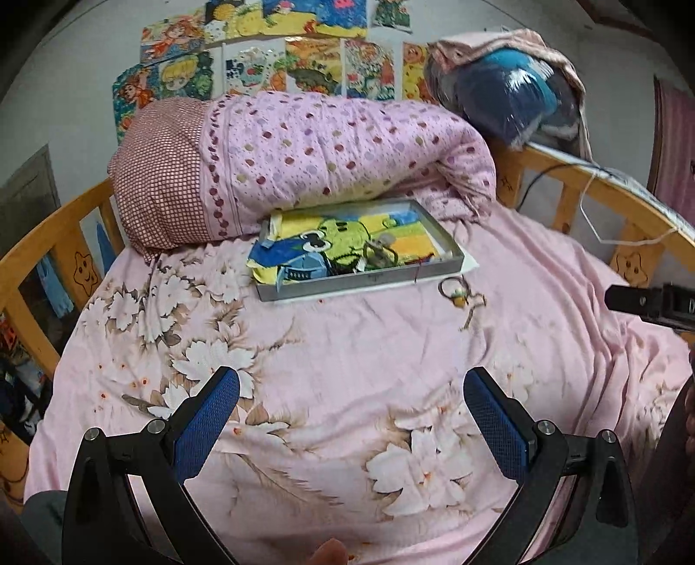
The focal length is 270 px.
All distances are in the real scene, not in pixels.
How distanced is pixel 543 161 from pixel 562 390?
556 millimetres

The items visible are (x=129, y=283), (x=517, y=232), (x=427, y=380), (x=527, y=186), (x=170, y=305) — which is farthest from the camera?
(x=527, y=186)

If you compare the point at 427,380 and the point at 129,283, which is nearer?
the point at 427,380

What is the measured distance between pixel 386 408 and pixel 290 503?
13.0cm

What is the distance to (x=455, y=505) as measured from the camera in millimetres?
165

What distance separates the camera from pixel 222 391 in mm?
90

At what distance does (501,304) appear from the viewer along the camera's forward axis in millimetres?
365

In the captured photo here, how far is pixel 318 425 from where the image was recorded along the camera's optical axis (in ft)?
0.76

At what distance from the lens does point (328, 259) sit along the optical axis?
473 millimetres

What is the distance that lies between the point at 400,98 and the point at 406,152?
3.037 ft

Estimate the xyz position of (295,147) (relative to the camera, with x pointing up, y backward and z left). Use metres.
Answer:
(0.297, -0.482, 0.110)

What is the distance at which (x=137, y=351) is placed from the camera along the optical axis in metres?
0.29

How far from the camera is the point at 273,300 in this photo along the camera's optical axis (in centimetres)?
39.5

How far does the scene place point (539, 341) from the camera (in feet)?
0.98

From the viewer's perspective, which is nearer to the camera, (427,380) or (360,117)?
(427,380)

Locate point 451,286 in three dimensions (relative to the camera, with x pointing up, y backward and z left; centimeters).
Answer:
(1.1, -41.3, -16.8)

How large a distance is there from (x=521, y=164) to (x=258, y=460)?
808 millimetres

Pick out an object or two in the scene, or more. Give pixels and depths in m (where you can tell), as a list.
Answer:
- wooden bed rail (608, 196)
- white cord (600, 240)
- ring-shaped bracelet (454, 289)
- rolled polka-dot quilt (304, 165): 0.479 m
- grey tray (356, 283): 0.406 m
- key (474, 307): 0.370 m
